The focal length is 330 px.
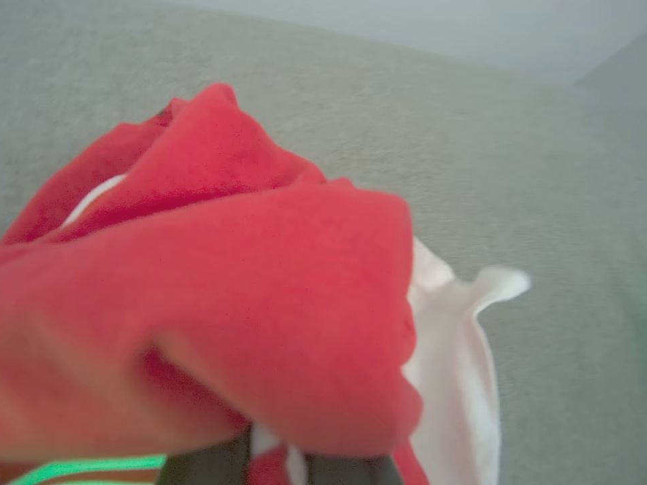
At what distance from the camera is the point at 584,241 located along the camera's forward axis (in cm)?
30.7

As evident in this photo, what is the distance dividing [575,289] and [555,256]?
0.030 metres

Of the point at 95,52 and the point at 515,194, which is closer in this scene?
the point at 95,52

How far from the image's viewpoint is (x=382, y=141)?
0.264 meters

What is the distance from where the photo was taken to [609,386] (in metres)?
0.264

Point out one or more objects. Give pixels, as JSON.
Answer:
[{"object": "red cloth", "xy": [230, 290]}]

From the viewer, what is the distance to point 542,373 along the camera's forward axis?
0.243 meters

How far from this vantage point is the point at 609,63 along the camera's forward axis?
0.527 metres

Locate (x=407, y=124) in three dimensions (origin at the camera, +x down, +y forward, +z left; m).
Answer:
(-0.098, 0.282, -0.068)

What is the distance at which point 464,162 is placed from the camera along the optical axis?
0.288 m

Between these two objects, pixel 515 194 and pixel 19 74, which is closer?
pixel 19 74

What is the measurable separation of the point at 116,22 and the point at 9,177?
14.4 cm

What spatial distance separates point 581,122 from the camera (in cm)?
39.1

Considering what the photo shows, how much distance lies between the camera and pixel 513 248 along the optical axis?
0.271m

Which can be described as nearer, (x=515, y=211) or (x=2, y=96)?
(x=2, y=96)

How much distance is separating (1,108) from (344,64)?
0.253 meters

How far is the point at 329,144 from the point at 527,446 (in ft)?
0.778

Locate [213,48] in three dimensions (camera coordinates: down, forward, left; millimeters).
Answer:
(-150, 243, 84)
